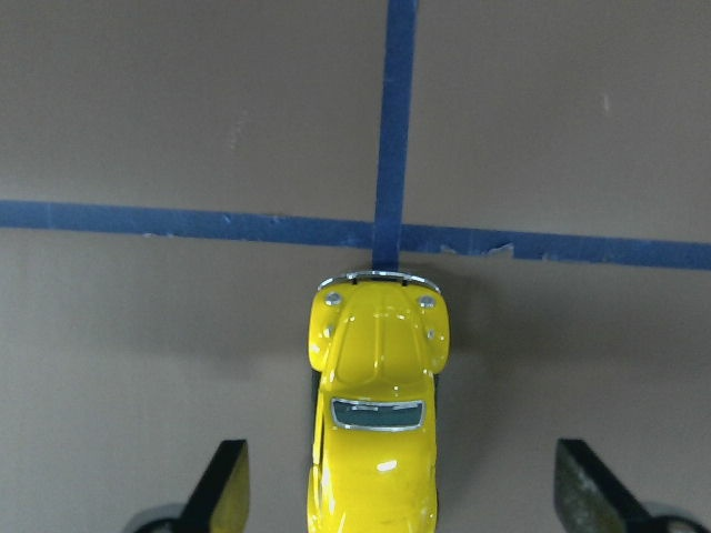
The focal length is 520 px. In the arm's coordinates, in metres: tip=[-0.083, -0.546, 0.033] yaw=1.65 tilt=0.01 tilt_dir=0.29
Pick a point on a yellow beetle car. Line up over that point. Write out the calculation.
Yellow beetle car: pixel (379, 443)
Spot straight below the gripper: (398, 453)
Error right in the picture ≈ -0.006 m
Error up in the picture ≈ 0.003 m
Picture right, in the arm's axes = (cos(yaw), sin(yaw)) = (cos(1.65), sin(1.65)) = (-0.079, 0.997)
Picture up, in the arm's axes = (-sin(yaw), cos(yaw)) = (-0.997, -0.079)
Move = error right * picture right + error up * picture up = -0.006 * (-0.079, 0.997) + 0.003 * (-0.997, -0.079) = (-0.003, -0.006) m
Target = tip + move = (-0.083, -0.546) + (-0.003, -0.006) = (-0.086, -0.552) m
Length of the move = sqrt((-0.003)^2 + (-0.006)^2) = 0.007 m
Lined up to begin with (within 0.02 m)? 0.007 < 0.02, so yes
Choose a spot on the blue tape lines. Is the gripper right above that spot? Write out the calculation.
Blue tape lines: pixel (396, 122)
Spot straight below the gripper: (398, 453)
Error right in the picture ≈ 0.002 m
Error up in the picture ≈ 0.105 m
Picture right, in the arm's axes = (cos(yaw), sin(yaw)) = (cos(1.65), sin(1.65)) = (-0.079, 0.997)
Picture up, in the arm's axes = (-sin(yaw), cos(yaw)) = (-0.997, -0.079)
Move = error right * picture right + error up * picture up = 0.002 * (-0.079, 0.997) + 0.105 * (-0.997, -0.079) = (-0.105, -0.006) m
Target = tip + move = (-0.083, -0.546) + (-0.105, -0.006) = (-0.188, -0.552) m
Length of the move = sqrt((-0.105)^2 + (-0.006)^2) = 0.105 m
Lined up (within 0.02 m)? 0.105 >= 0.02, so no
